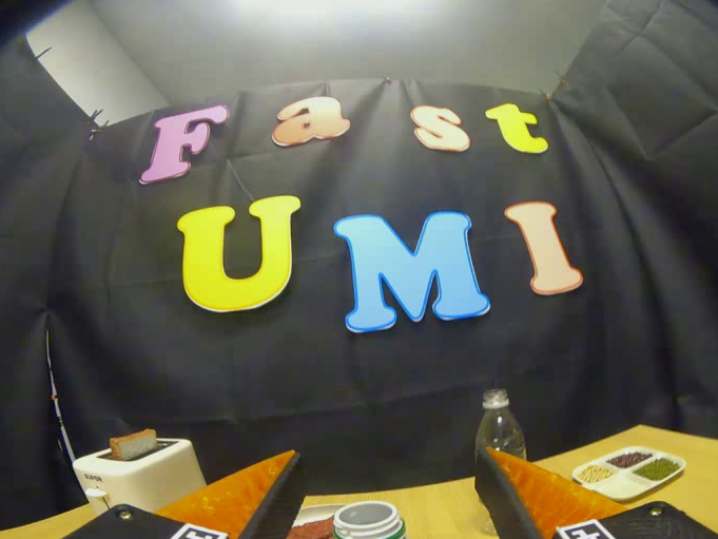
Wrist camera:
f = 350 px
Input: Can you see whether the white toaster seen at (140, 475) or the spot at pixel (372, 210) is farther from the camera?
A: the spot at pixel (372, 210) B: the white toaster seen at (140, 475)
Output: A: the spot at pixel (372, 210)
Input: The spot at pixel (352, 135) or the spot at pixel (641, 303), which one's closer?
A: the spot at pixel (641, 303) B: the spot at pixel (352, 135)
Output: A: the spot at pixel (641, 303)
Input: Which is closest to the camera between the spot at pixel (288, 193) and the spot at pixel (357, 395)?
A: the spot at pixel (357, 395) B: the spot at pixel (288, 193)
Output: A: the spot at pixel (357, 395)
